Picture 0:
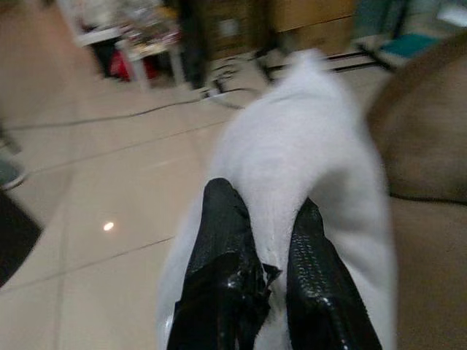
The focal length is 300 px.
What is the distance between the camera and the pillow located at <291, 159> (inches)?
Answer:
3.0 inches
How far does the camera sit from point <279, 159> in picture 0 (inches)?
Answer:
3.0 inches
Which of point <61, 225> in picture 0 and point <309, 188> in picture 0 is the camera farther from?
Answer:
Point <61, 225> in picture 0
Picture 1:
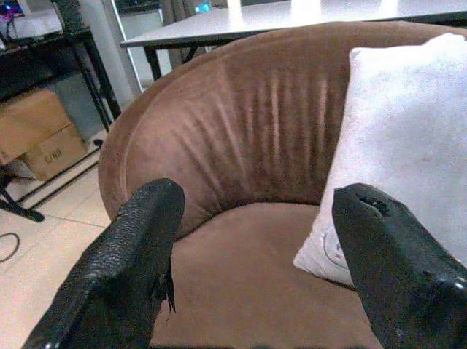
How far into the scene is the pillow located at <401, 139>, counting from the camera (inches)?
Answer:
16.4 inches
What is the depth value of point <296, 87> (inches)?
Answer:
24.9 inches
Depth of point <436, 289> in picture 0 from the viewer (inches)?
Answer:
17.9 inches
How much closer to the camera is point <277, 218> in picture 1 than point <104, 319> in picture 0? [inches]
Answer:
8.0 inches
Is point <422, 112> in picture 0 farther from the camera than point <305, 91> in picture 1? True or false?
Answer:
False
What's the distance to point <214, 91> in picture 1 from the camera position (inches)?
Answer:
25.9 inches
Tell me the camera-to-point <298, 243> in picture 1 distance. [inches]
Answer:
23.2 inches
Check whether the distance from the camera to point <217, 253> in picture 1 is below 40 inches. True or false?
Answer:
True
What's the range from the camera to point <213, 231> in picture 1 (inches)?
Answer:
26.4 inches
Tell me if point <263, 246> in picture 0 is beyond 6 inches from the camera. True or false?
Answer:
False
